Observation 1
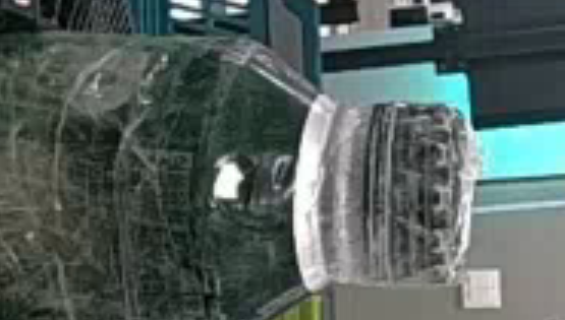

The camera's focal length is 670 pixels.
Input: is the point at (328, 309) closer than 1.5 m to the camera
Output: no
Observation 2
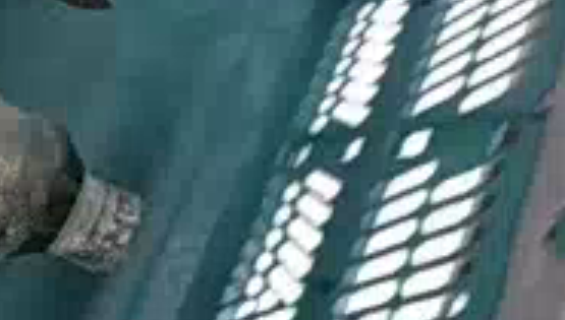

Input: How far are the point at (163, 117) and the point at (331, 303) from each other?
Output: roughly 0.15 m
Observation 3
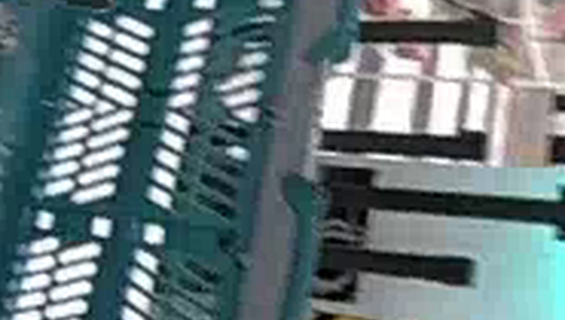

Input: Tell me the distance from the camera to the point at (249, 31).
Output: roughly 0.47 m
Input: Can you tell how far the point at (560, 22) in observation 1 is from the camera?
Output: roughly 1.38 m
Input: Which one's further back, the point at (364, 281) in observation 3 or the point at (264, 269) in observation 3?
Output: the point at (364, 281) in observation 3
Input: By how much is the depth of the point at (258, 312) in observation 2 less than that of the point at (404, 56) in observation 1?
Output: 1.13 m
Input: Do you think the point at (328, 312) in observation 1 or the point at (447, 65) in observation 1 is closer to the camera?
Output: the point at (447, 65) in observation 1
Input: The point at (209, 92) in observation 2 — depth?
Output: roughly 0.39 m
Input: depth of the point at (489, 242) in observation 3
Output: roughly 2.04 m
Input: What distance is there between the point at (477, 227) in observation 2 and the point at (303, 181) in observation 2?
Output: roughly 0.14 m
